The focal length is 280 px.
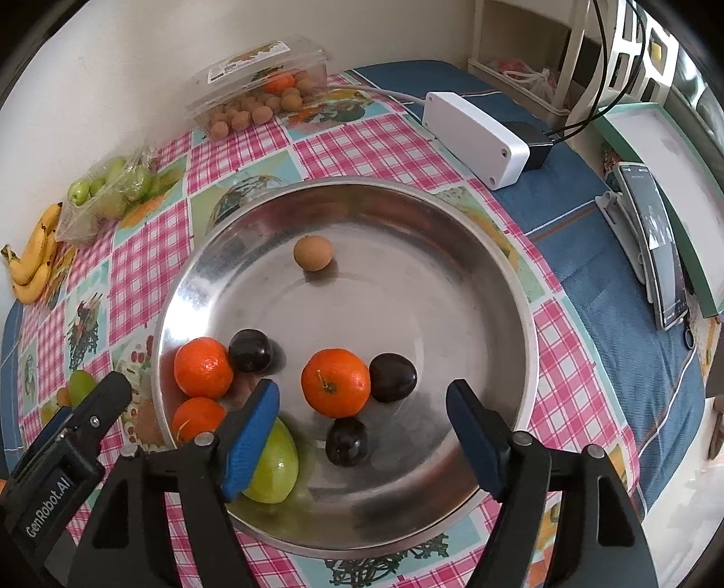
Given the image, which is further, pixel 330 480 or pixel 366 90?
pixel 366 90

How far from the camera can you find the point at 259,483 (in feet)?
0.369

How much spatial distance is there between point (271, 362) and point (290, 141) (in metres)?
0.220

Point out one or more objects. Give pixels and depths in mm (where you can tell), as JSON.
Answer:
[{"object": "small brown fruit", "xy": [313, 253], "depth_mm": 173}, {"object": "green fruit", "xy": [274, 468], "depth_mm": 116}, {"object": "phone", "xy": [656, 240]}, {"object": "white power box", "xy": [475, 138], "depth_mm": 186}, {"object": "steel bowl", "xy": [498, 253], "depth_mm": 144}]

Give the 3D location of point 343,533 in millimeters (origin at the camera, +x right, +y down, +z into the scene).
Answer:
(-9, 114, 108)

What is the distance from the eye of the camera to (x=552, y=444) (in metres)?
0.131

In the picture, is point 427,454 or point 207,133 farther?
point 207,133

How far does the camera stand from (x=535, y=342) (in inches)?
4.91

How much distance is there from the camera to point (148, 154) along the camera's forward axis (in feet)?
0.750

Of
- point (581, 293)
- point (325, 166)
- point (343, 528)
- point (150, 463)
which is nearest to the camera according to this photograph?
point (150, 463)

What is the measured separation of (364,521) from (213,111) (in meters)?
0.384

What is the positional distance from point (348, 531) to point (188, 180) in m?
0.342

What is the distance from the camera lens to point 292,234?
190 millimetres

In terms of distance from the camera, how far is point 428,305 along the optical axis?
17.0cm

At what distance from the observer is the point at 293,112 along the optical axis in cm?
26.8

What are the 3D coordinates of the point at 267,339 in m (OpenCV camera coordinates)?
(-0.055, 0.017, 0.157)

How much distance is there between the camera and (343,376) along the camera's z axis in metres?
0.130

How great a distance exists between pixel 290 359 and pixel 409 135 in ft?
0.763
